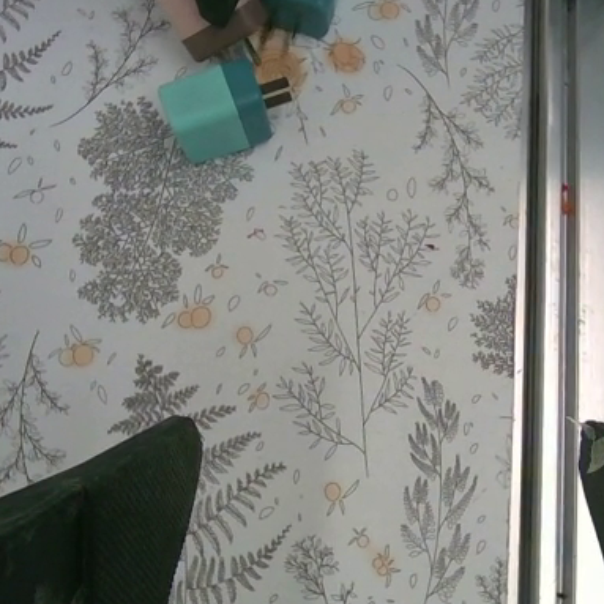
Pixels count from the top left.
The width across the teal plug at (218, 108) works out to 4 centimeters.
